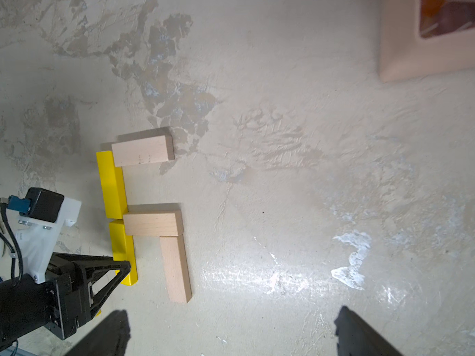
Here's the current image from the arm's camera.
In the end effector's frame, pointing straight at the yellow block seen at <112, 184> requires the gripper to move down.
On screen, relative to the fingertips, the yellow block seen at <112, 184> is higher.
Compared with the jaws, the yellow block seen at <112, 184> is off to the left.
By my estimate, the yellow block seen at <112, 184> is 12.7 inches from the camera.
